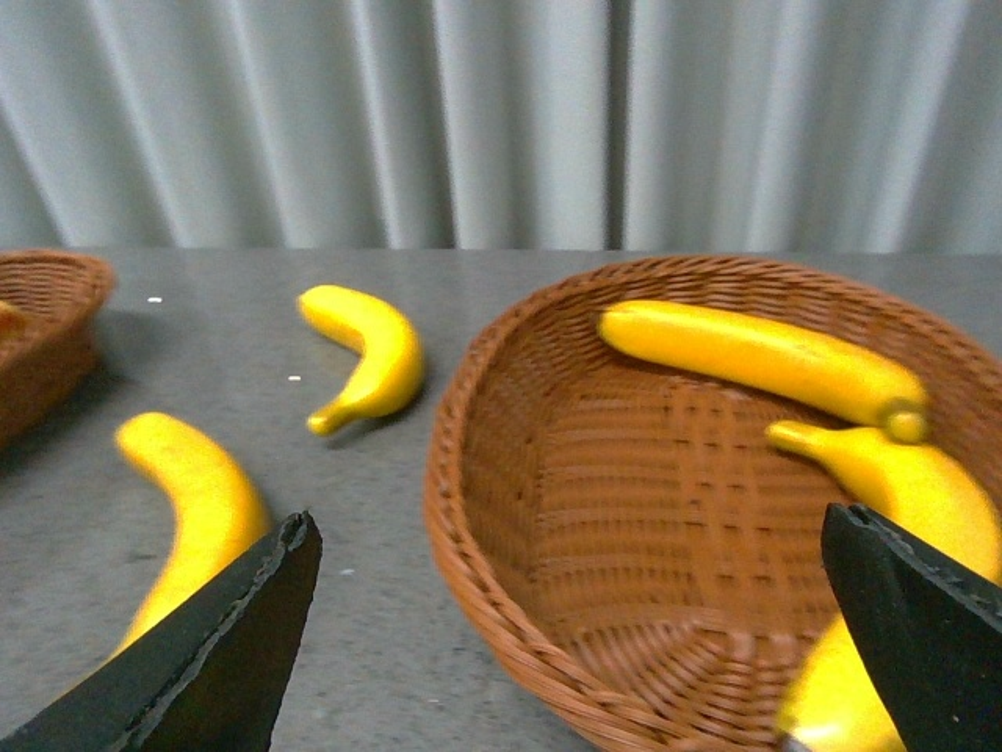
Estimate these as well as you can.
Input: To centre the yellow banana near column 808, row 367 in the frame, would a right or left pan of the camera help?
[A] left
[B] right
Output: [B] right
Input: If each half of the frame held a separate inventory, which half's inventory, left or right, would be missing the yellow banana?
[A] right
[B] left
Output: [B] left
